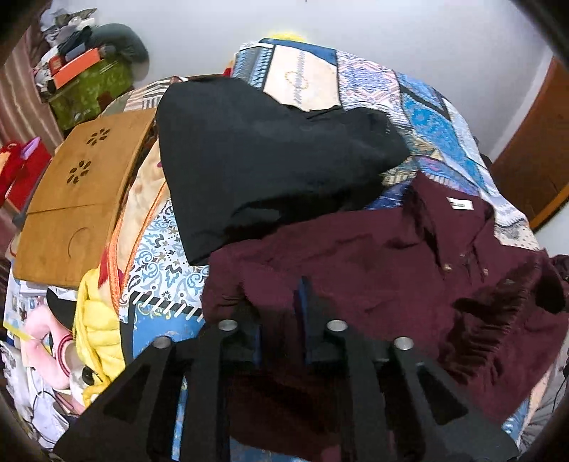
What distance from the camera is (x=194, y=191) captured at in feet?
0.529

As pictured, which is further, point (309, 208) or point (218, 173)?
point (309, 208)

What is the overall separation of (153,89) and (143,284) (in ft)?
2.567

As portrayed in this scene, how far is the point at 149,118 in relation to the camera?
0.448m

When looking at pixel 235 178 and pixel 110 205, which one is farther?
pixel 110 205

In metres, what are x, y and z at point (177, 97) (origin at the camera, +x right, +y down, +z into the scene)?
(-0.122, -0.151, 0.193)

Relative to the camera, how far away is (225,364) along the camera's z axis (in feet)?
0.212

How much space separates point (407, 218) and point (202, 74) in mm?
1424

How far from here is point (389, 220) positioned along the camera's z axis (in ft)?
0.671

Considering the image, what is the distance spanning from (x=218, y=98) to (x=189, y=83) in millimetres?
66

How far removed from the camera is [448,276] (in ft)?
0.582

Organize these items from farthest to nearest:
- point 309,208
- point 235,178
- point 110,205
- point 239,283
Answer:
point 110,205 → point 309,208 → point 235,178 → point 239,283

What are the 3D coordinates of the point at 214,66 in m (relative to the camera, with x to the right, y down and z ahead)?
(-0.424, -0.994, 1.007)

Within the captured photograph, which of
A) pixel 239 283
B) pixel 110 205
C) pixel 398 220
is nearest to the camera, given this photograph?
pixel 239 283

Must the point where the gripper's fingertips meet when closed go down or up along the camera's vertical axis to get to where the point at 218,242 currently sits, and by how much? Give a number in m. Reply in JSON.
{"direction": "up", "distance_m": 0.025}

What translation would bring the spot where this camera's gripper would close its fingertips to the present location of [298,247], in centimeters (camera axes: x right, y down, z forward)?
(1.1, -2.2, 3.5)

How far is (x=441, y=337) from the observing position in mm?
138

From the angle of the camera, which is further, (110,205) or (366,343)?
(110,205)

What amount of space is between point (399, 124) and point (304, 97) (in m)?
0.212

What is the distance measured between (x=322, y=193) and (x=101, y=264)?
238 mm

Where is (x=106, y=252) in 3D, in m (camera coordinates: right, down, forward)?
(-0.200, 0.026, 0.184)

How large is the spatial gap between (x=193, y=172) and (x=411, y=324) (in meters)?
0.216

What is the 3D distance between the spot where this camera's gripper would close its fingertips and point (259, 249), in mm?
39

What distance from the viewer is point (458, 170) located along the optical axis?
0.952 feet

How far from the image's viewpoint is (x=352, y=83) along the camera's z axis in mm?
425

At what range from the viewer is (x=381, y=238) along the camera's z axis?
19.0cm

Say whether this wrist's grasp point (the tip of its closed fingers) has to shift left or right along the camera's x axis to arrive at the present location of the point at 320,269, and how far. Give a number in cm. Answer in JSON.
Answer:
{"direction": "right", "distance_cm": 2.7}
